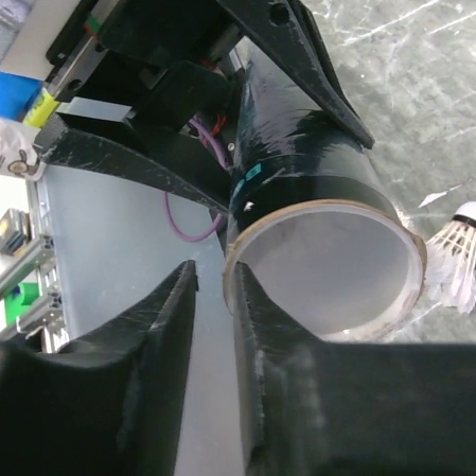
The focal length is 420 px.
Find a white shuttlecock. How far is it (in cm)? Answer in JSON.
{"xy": [452, 277], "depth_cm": 30.3}
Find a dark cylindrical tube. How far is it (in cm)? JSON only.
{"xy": [316, 229], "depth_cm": 15.3}
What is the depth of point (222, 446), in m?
0.48
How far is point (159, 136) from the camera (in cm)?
21.4
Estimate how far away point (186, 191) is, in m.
0.21
